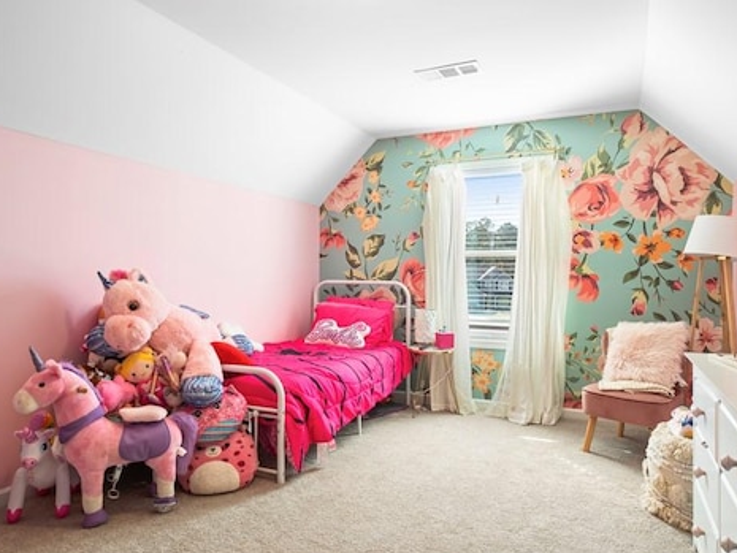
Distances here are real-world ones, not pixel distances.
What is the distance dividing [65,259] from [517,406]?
322cm

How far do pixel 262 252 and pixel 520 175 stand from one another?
87.3 inches

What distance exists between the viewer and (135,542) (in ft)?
7.11

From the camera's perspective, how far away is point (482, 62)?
3062 mm

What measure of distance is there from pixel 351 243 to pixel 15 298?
2.80 m

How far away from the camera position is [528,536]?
7.22ft

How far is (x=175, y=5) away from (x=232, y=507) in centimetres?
240

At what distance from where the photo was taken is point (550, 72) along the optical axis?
3.18 metres

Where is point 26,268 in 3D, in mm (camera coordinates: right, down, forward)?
(-1701, -38, 2615)

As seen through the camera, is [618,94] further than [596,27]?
Yes

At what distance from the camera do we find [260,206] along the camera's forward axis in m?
4.25

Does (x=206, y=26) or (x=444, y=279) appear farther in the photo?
(x=444, y=279)

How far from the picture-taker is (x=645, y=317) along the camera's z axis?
3754 mm

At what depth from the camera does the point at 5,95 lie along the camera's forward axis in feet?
7.98

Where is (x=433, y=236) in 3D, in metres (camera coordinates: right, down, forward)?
(0.56, -0.34, 4.37)

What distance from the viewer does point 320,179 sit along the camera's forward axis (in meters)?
4.68

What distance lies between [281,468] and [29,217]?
1.81 metres

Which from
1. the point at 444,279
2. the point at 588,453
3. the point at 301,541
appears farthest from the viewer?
the point at 444,279

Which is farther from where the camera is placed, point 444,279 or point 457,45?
point 444,279

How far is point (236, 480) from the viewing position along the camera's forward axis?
267cm

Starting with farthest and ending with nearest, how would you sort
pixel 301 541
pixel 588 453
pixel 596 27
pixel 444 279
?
pixel 444 279 → pixel 588 453 → pixel 596 27 → pixel 301 541

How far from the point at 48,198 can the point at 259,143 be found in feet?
4.85

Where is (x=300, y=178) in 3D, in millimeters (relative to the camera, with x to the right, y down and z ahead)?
(-579, -841, 4449)
